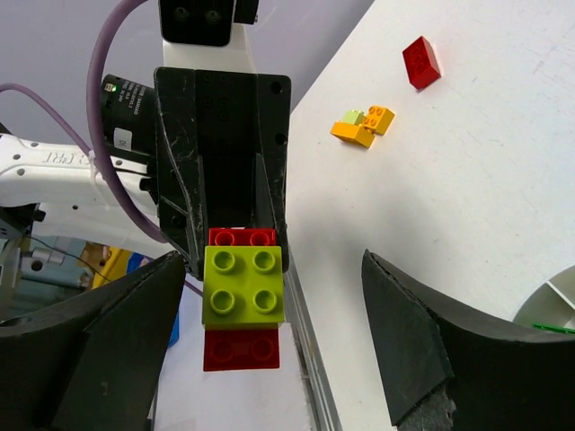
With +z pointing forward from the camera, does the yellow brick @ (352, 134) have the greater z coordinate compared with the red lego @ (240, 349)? yes
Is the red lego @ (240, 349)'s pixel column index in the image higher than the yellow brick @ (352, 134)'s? no
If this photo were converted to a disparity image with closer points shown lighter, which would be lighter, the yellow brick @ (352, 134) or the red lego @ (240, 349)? the red lego
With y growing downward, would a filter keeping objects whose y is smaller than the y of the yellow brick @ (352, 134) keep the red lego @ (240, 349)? no
